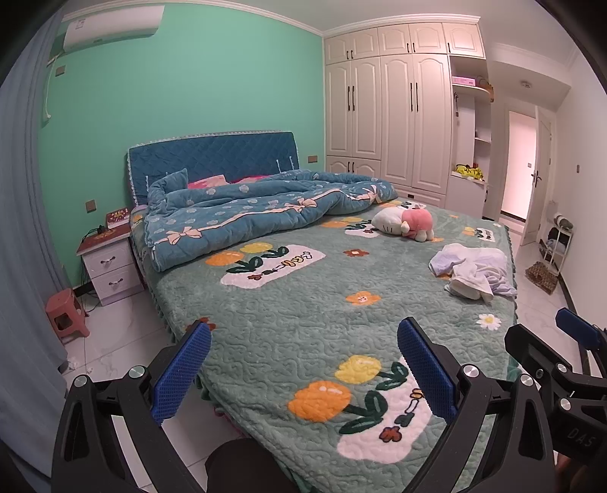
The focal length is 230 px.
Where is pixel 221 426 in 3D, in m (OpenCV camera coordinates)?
(-0.303, 0.621, 0.679)

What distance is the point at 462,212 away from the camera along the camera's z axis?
1.93m

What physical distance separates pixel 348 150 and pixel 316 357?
2.77 meters

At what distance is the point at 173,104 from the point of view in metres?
1.44

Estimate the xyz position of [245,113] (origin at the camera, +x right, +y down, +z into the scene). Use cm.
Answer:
(-56.9, -147.4, 193.9)

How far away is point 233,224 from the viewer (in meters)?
0.87

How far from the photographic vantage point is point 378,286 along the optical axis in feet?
2.02

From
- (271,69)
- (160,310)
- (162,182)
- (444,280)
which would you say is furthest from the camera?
(271,69)

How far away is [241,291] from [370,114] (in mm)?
2575

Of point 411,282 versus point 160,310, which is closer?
point 411,282

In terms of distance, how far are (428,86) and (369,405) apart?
8.743 feet

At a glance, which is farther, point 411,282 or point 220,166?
point 220,166

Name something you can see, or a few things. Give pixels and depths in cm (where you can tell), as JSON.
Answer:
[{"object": "bed", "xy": [288, 311], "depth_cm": 52.2}, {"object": "nightstand", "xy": [110, 262], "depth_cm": 119.3}, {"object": "doorway", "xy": [520, 167]}, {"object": "blue quilt", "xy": [258, 212], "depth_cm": 94.8}, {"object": "pink stool", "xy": [66, 317]}]

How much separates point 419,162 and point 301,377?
2.45 metres

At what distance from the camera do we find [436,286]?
57.7 cm

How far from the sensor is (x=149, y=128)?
1.38m

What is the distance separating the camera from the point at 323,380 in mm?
356

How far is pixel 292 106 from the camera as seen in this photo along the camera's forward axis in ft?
7.43
